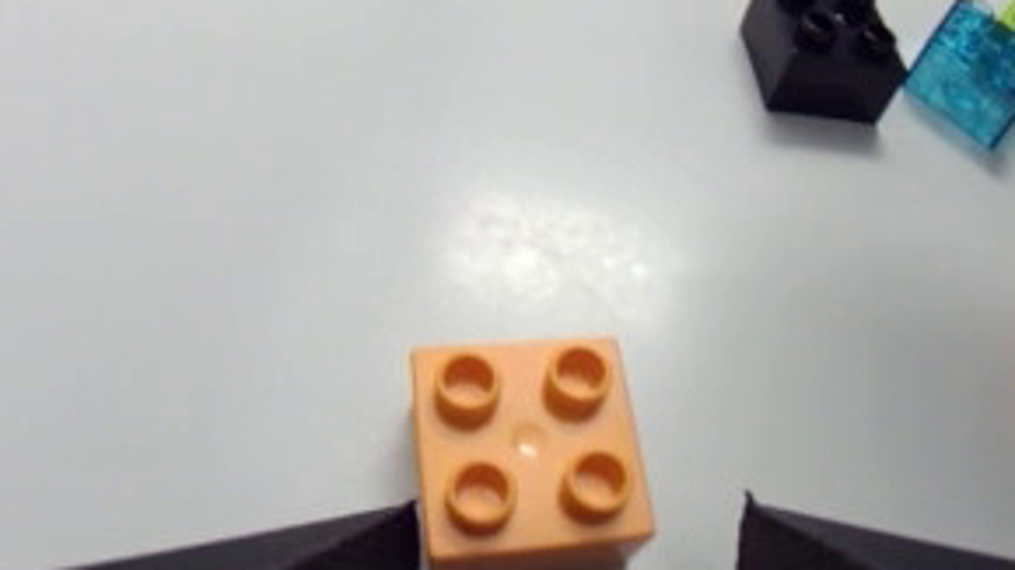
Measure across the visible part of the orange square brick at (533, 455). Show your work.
Physical size: about 3.1 cm
Endpoints: (419, 468), (638, 444)
Apparent size = sqrt((638 - 419)^2 + (468 - 444)^2) = 220 px
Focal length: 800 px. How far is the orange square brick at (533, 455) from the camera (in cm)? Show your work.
Distance = focal length * physical size / apparent size = 800 * 3.1 / 220 = 11.3 cm
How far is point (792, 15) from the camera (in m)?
0.17
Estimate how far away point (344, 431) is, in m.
0.12
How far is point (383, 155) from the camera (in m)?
0.15
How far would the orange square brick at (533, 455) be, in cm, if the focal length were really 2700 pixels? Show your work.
Distance = focal length * physical size / apparent size = 2700 * 3.1 / 220 = 38.0 cm
